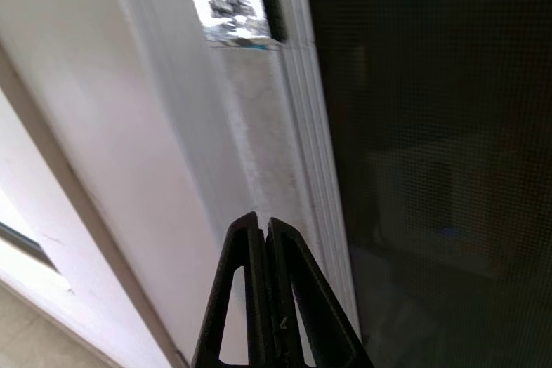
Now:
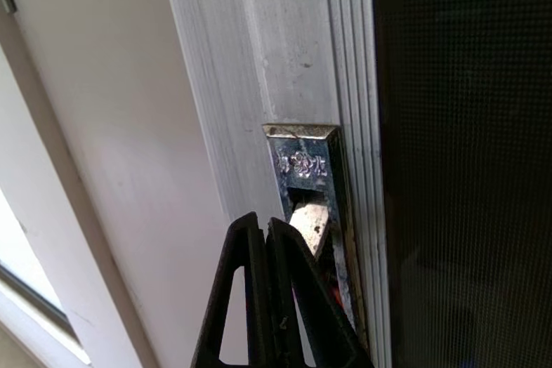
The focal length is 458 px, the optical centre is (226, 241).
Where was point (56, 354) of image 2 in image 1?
[37, 286]
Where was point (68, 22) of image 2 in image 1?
out of view
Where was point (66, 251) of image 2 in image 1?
[20, 165]
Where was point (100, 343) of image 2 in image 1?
[74, 262]
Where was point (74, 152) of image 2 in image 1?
[4, 42]
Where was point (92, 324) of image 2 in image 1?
[62, 243]
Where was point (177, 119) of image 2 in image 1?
out of view
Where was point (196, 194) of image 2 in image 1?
[138, 60]
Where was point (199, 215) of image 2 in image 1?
[146, 87]
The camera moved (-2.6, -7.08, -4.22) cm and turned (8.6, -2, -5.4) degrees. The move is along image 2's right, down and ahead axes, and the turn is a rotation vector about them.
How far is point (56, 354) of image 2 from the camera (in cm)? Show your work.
Match in image 1: (37, 286)
Lens distortion: small
Without the rotation = (37, 286) rotated by (-8.6, 2, 5.4) degrees = (45, 338)
Shift in y = 338 - 354 = -16 px
Pixels from centre = 338 - 241 = 97 px
Depth = (focal length · move down - pixels from centre · move ahead) / shift = (458 · (-7.08) - 97 · (-4.22)) / (-16) = (-3242.64 - (-409.34)) / (-16) = -2833.3 / (-16) = 177.1 cm
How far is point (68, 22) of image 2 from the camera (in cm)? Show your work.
Match in image 1: out of view, so can't triangulate
Estimated depth ≈ 58.6 cm
